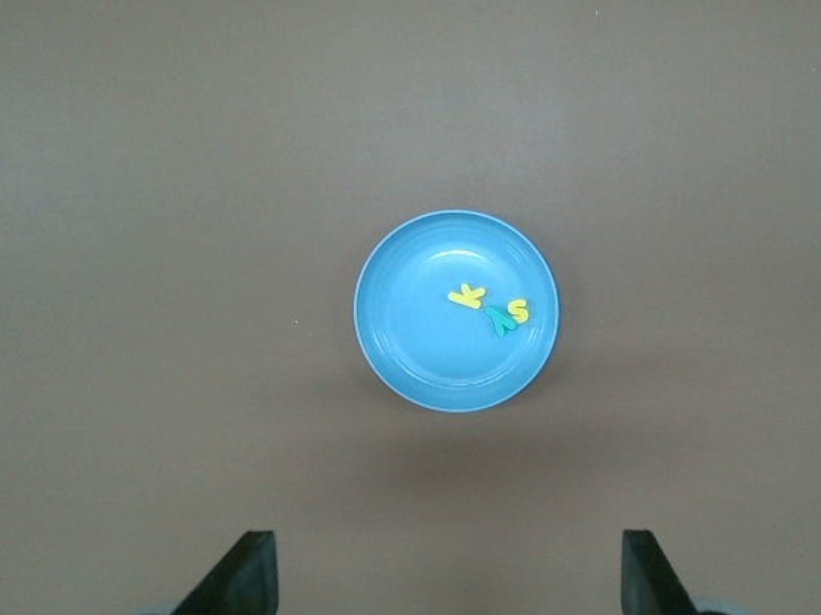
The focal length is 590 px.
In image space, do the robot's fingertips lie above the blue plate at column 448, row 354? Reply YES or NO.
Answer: NO.
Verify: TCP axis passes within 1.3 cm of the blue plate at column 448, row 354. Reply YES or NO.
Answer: NO.
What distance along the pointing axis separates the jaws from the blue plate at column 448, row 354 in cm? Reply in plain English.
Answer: Along where the gripper points, the separation between its tips and the blue plate at column 448, row 354 is 42.4 cm.
